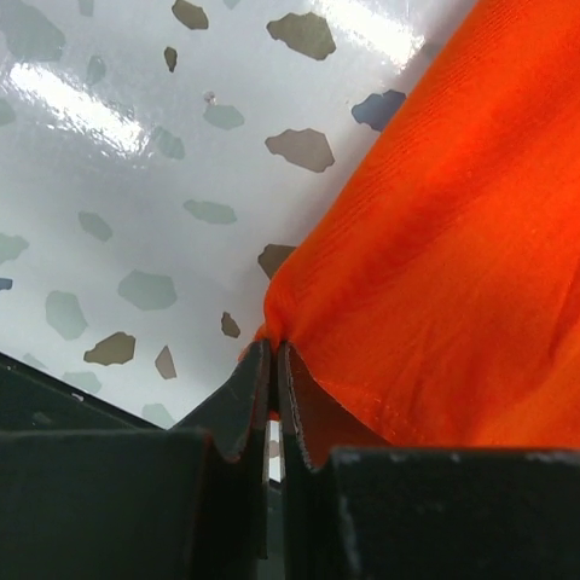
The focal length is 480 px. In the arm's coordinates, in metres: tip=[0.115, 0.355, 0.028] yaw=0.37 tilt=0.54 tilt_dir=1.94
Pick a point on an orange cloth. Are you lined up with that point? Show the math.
Orange cloth: pixel (469, 296)
Going straight down, the gripper lands at: (275, 341)
Gap right in the picture ≈ 0.063 m
Gap up in the picture ≈ 0.015 m
Picture right, in the arm's axes = (cos(yaw), sin(yaw)) = (cos(0.37), sin(0.37)) = (0.932, 0.362)
Picture up, in the arm's axes = (-sin(yaw), cos(yaw)) = (-0.362, 0.932)
Move = gap right × picture right + gap up × picture up = 0.063 × (0.932, 0.362) + 0.015 × (-0.362, 0.932) = (0.053, 0.037) m
Goal = tip + move = (0.115, 0.355) + (0.053, 0.037) = (0.168, 0.392) m
Length of the move = √(0.053² + 0.037²) = 0.065 m
Lined up (within 0.02 m)? 0.065 ≥ 0.02, so no
